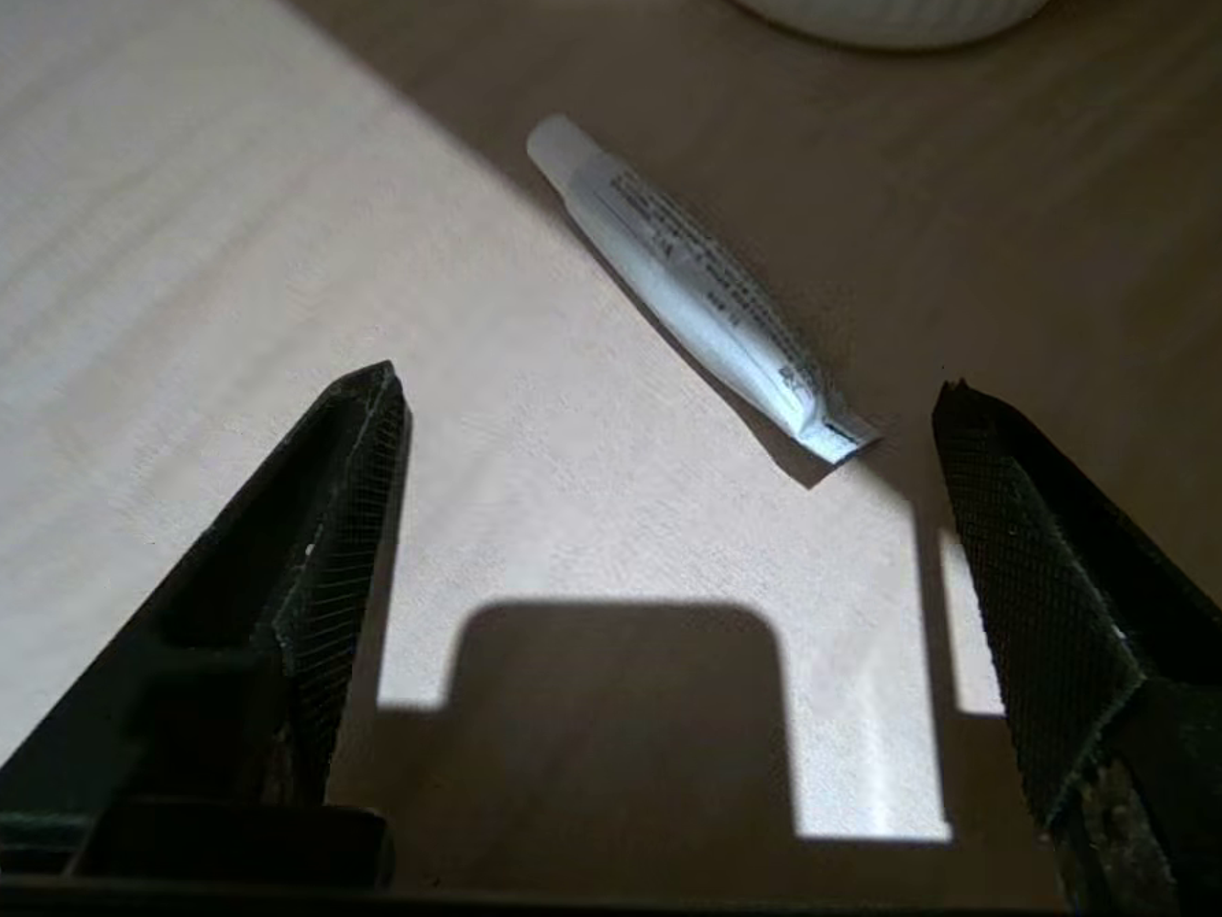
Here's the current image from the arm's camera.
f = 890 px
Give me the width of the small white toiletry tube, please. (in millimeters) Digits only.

16

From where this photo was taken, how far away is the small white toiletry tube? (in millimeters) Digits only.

135

